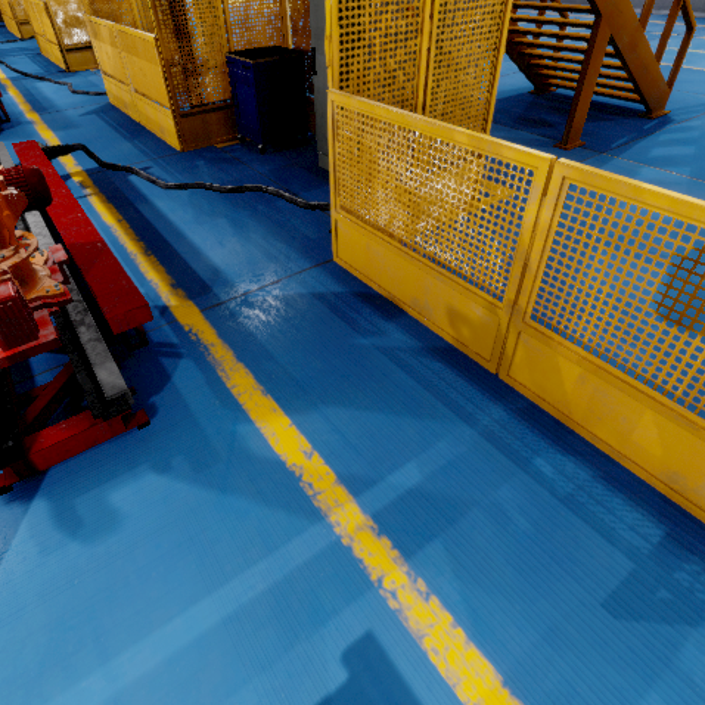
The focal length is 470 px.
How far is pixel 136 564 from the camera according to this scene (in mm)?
2370

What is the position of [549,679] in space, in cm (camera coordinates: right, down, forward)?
(81, 135, 205)

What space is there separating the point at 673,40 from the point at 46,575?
17.2 metres

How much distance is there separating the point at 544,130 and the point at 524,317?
577 cm

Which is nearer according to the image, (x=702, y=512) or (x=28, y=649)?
(x=28, y=649)

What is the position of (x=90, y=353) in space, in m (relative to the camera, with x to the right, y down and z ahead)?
(-1.70, 0.00, 2.98)

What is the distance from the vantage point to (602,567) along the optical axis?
2392 millimetres

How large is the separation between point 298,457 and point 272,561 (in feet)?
2.04

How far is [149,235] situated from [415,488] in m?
3.98

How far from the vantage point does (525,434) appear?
118 inches

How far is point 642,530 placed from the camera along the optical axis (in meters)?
2.53

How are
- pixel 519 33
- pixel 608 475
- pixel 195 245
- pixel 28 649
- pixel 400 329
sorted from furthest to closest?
pixel 519 33 > pixel 195 245 > pixel 400 329 > pixel 608 475 > pixel 28 649

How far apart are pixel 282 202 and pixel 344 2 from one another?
2493mm

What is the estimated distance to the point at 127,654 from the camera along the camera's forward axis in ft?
6.82

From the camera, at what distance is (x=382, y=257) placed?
12.8 ft

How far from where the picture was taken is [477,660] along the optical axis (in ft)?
6.86

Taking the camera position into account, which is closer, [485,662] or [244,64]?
[485,662]

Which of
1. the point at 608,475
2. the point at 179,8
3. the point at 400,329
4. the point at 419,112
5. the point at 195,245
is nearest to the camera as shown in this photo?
the point at 608,475

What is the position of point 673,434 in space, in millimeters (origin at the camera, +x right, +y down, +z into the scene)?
(1630, 412, 2515)

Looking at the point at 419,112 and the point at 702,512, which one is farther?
the point at 419,112

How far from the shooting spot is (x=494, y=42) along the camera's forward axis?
14.6 ft

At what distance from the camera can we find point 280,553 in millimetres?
2419

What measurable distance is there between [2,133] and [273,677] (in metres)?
9.74
